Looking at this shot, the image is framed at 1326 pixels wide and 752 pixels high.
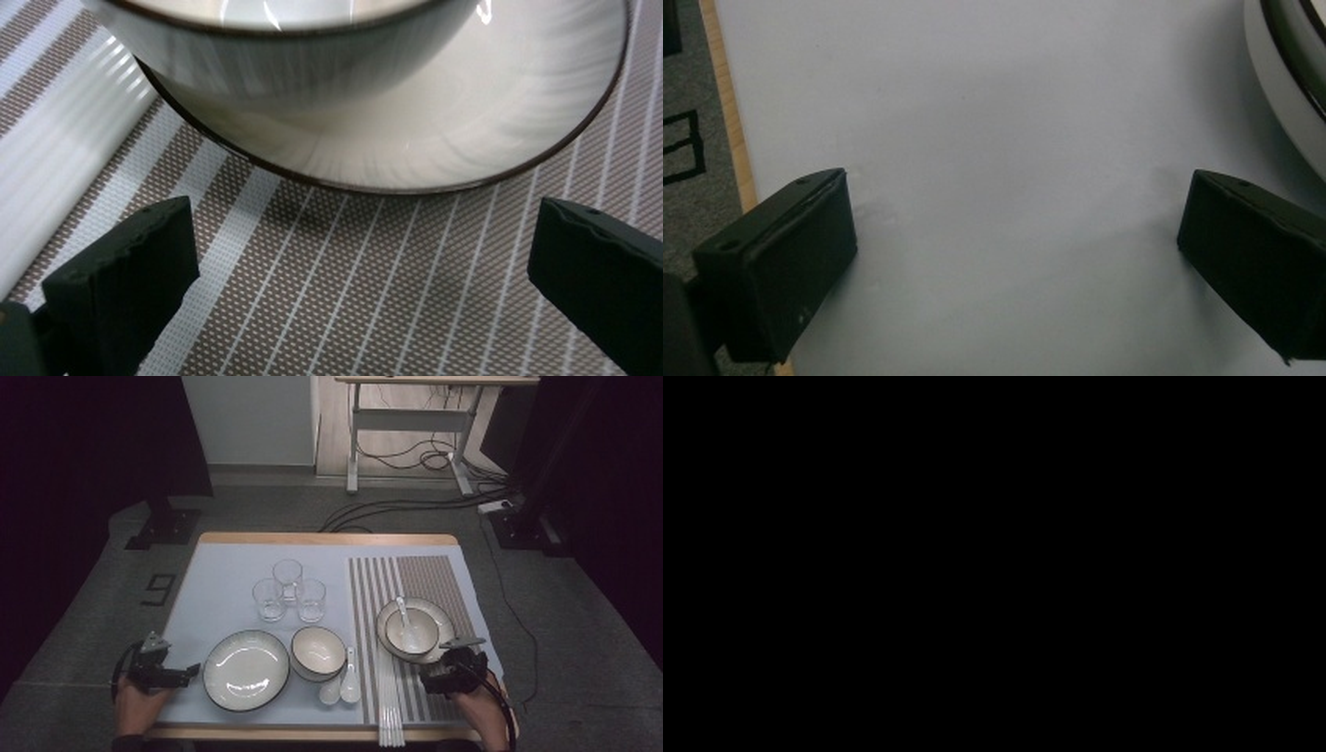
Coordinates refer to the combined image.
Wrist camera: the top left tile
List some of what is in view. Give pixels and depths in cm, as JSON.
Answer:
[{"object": "plate", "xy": [471, 127], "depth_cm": 12.6}, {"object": "bowl", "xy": [299, 48], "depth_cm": 6.0}]

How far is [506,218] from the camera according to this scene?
0.413ft

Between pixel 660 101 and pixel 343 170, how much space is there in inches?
5.75

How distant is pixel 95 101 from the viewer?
0.13 m

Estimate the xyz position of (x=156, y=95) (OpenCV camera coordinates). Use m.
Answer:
(-0.069, -0.037, 0.134)

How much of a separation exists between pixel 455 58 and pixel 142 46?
115mm

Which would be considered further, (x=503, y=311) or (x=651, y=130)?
(x=651, y=130)

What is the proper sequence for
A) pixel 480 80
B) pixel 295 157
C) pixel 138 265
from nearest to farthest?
pixel 138 265 < pixel 295 157 < pixel 480 80

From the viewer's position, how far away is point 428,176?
10.7cm

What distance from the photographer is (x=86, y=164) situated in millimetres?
122

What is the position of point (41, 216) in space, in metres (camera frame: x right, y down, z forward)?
(-0.099, 0.010, 0.116)

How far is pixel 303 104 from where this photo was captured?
83 millimetres

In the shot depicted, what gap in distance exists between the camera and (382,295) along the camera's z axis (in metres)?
0.12

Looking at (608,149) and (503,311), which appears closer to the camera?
(503,311)

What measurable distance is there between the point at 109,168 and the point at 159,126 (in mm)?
24

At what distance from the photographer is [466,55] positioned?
0.455 feet

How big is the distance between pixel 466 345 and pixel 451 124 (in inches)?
3.04

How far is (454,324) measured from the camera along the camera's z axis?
113 millimetres
